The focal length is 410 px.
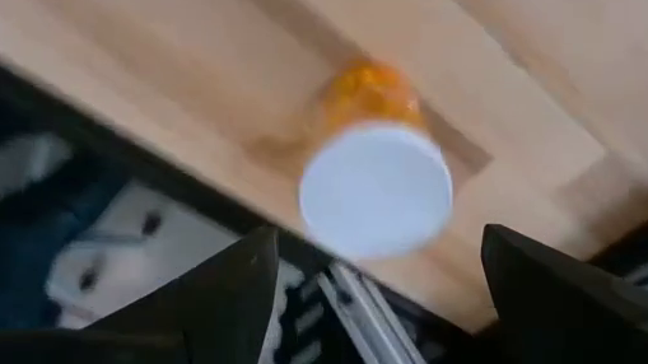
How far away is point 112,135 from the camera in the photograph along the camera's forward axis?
19.1 centimetres

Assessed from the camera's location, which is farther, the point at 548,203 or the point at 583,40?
the point at 548,203

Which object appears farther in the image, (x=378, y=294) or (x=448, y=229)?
(x=378, y=294)

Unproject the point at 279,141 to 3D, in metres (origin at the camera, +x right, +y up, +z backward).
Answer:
(-0.020, 0.018, -0.188)

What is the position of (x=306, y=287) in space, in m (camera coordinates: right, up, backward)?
(-0.010, -0.060, -0.241)

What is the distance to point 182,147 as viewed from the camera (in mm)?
193

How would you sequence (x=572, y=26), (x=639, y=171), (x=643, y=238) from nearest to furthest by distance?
(x=572, y=26) < (x=639, y=171) < (x=643, y=238)

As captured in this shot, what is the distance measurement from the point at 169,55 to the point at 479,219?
0.161m

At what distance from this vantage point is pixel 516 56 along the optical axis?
0.517 ft

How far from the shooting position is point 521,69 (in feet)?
0.527

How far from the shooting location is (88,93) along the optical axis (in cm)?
18.0

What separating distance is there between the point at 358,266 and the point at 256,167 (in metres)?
0.083

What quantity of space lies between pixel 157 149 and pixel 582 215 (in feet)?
0.685

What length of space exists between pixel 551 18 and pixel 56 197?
23.5 centimetres

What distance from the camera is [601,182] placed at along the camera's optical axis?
188 millimetres

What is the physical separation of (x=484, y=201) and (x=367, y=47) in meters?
0.097

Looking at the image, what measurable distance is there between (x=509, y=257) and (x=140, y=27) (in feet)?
0.503

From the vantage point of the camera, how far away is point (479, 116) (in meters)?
0.174

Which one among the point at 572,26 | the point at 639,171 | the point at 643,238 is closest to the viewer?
the point at 572,26

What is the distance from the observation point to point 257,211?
212 millimetres

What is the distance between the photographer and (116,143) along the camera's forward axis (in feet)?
0.632

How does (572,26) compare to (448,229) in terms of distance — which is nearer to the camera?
(572,26)

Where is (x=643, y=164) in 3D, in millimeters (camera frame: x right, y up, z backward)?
(148, 8, -181)
